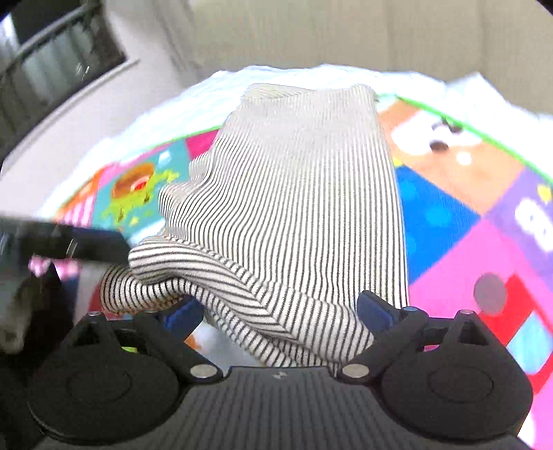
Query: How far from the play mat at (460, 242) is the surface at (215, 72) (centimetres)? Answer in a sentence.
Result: I'd say 91 cm.
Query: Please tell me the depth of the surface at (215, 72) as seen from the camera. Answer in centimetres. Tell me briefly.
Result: About 76 cm from the camera.
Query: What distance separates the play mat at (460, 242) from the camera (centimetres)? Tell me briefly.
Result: Roughly 15 cm from the viewpoint.
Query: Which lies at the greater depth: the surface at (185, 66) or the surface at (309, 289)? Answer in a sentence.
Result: The surface at (185, 66) is the more distant one.
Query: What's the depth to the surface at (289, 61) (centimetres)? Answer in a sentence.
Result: It's roughly 55 cm from the lens.
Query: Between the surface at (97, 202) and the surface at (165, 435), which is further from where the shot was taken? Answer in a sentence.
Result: The surface at (97, 202) is more distant.
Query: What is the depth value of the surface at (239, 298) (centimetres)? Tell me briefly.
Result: Maybe 13 cm.
